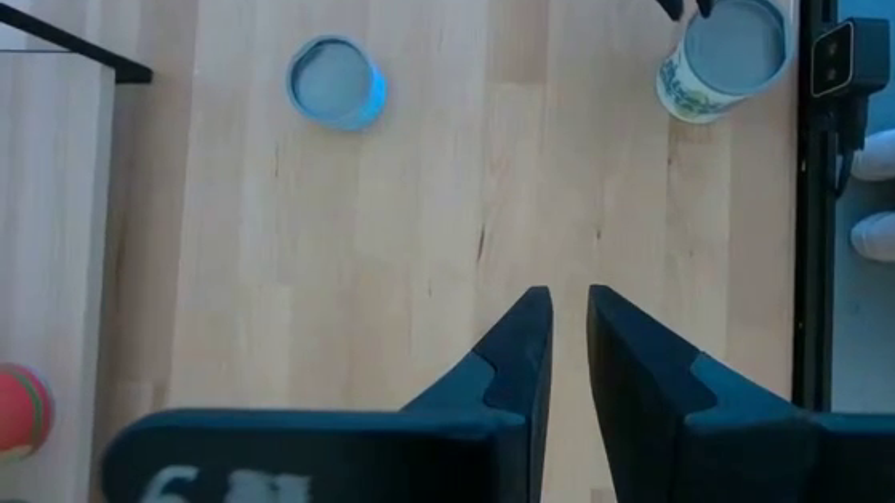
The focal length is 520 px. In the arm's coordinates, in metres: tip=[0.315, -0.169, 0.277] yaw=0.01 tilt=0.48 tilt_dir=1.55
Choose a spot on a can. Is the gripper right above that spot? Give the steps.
Can: pixel (730, 56)
Where the gripper would land: (527, 295)
Offset right in the image ≈ 0.124 m
Offset up in the image ≈ 0.147 m
Image right, in the arm's axes = (cos(yaw), sin(yaw)) = (cos(0.01), sin(0.01)) = (1.000, 0.010)
Image up, in the arm's axes = (-sin(yaw), cos(yaw)) = (-0.010, 1.000)
Move = offset right × image right + offset up × image up = 0.124 × (1.000, 0.010) + 0.147 × (-0.010, 1.000) = (0.123, 0.148) m
New position = tip + move = (0.315, -0.169) + (0.123, 0.148) = (0.438, -0.021) m
Length of the move = √(0.123² + 0.148²) = 0.192 m
Lined up (within 0.02 m)? 0.192 ≥ 0.02, so no
